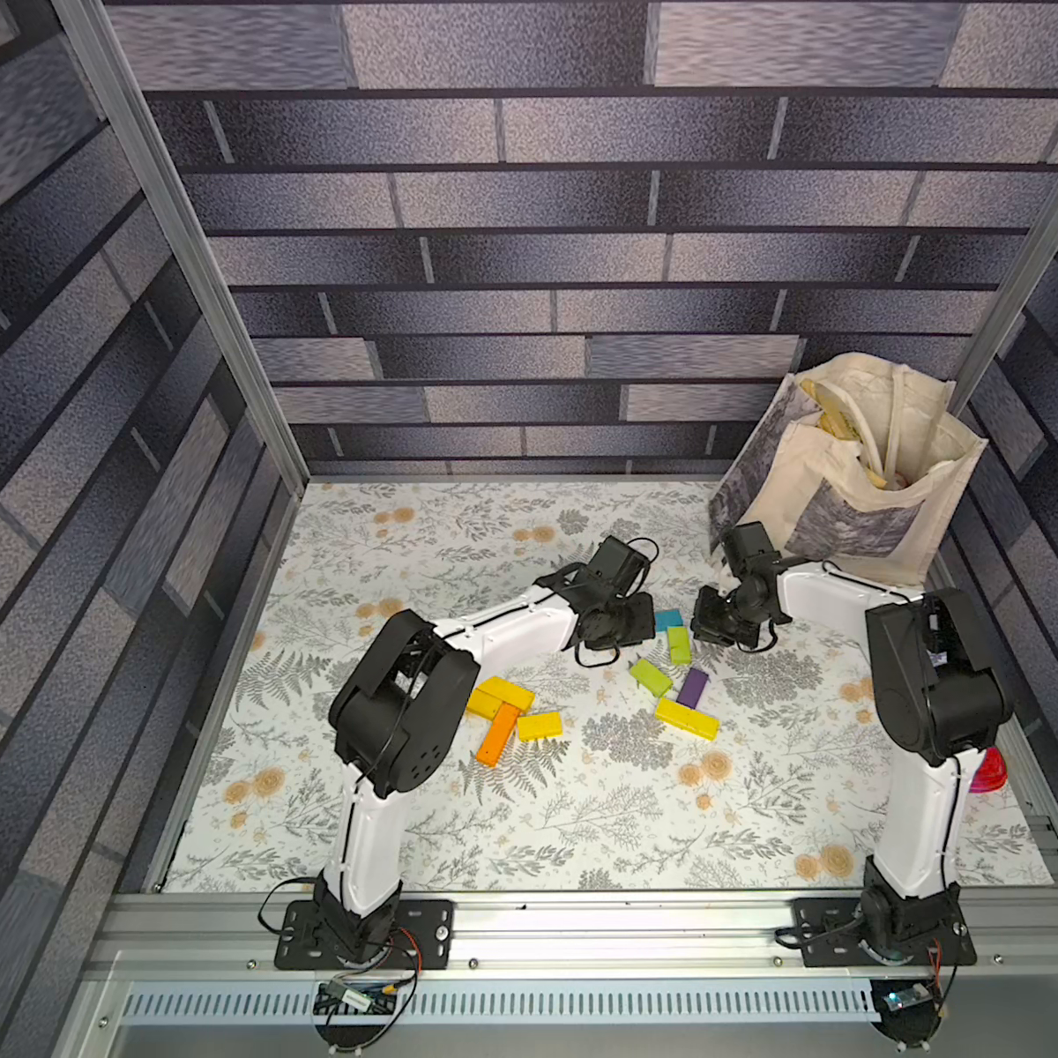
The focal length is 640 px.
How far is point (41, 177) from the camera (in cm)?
66.4
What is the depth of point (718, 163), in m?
0.849
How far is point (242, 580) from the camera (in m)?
1.089
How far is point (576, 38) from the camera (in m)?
0.746
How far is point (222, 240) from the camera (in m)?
0.918
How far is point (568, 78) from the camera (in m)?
0.774
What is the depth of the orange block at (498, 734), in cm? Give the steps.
Physical size ≈ 9.0 cm
Edge pixels: (483, 764), (513, 705)
Size in the image = sqrt((513 - 483)^2 + (764 - 705)^2) = 66 px
Depth = focal length * physical size / size in the image = 640 * 9.0 / 66 = 87.3 cm
